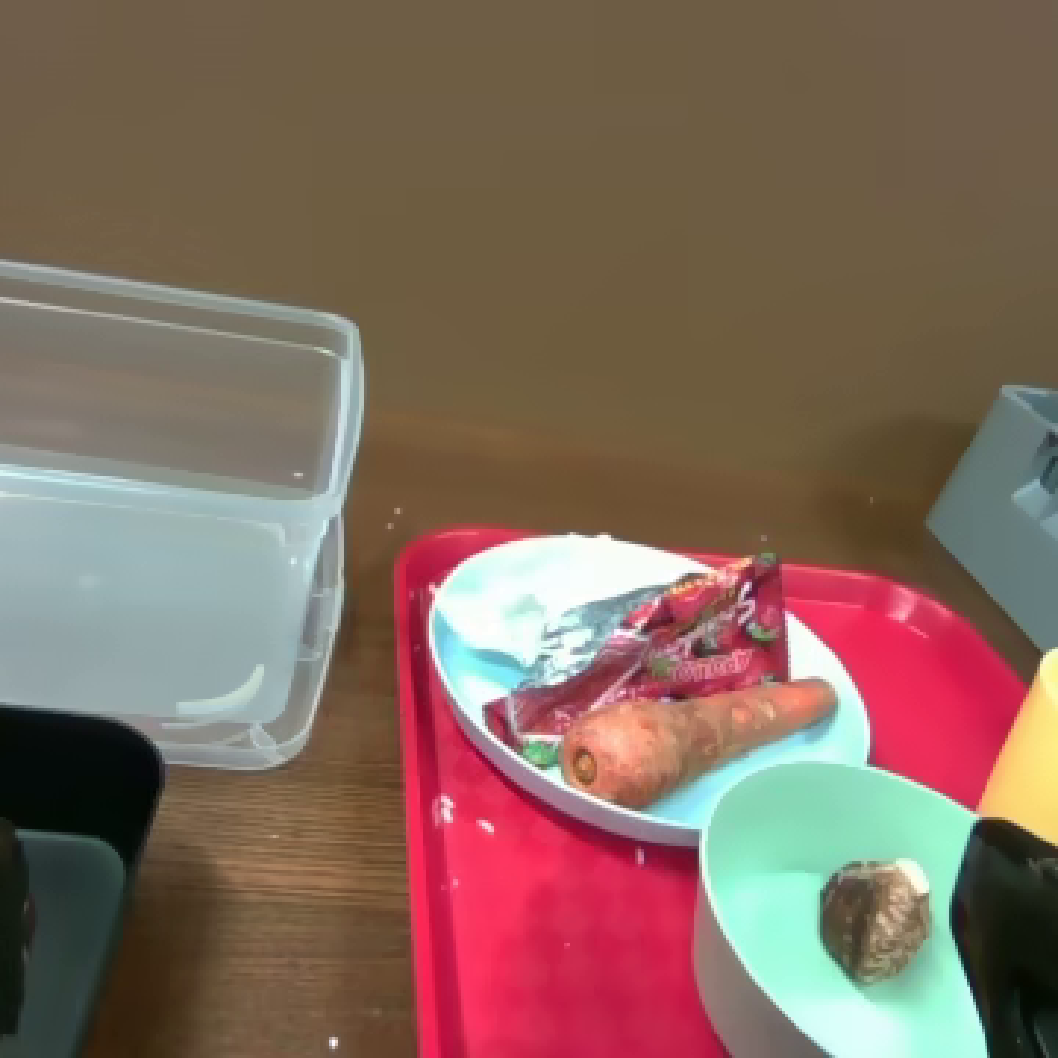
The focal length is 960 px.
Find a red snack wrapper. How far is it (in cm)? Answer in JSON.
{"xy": [697, 645], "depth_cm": 37.6}
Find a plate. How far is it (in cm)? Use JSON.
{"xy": [612, 562], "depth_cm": 45.9}
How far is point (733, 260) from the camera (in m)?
0.591
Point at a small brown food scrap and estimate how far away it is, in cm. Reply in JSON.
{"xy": [874, 897], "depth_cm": 29.0}
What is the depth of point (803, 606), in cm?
50.2
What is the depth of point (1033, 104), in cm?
56.1
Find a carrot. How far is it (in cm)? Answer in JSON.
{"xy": [639, 747], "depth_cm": 31.9}
